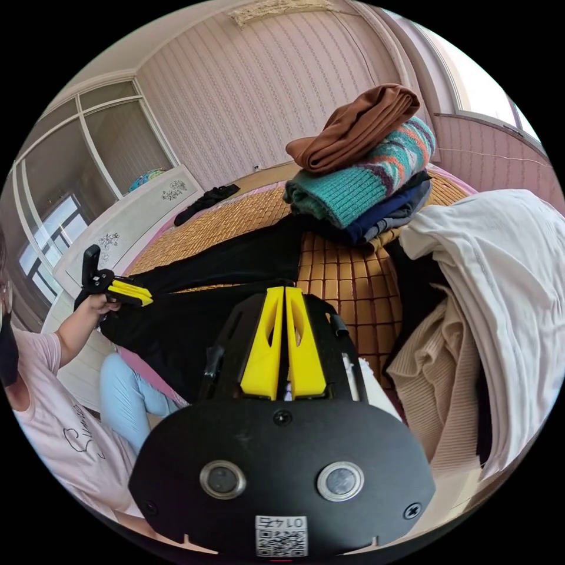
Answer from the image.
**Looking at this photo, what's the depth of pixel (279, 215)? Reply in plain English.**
Pixel (279, 215) lies at roughly 0.49 meters from the camera.

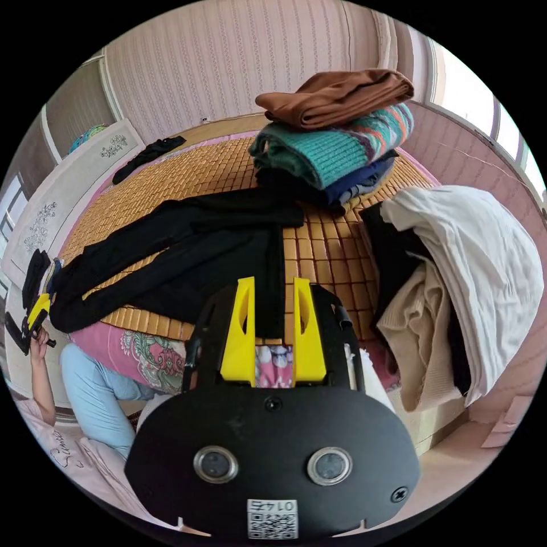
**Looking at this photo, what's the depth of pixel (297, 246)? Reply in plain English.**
Pixel (297, 246) lies at roughly 0.24 meters from the camera.

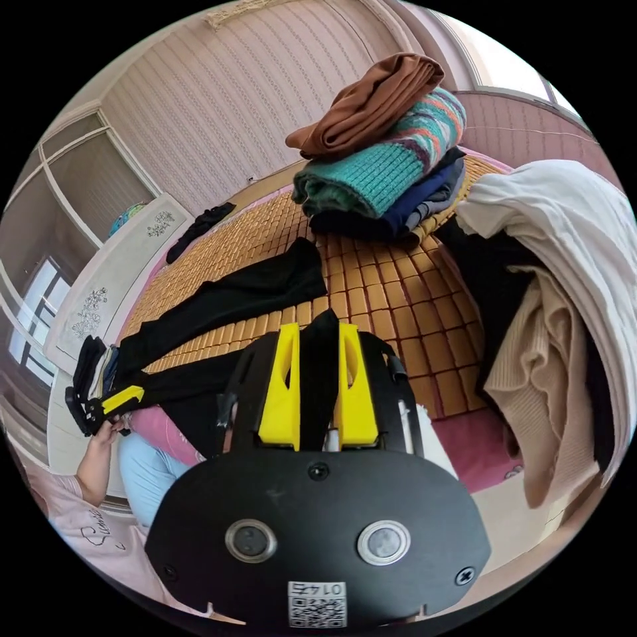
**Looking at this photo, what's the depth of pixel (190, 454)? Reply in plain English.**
Pixel (190, 454) lies at roughly 0.20 meters from the camera.

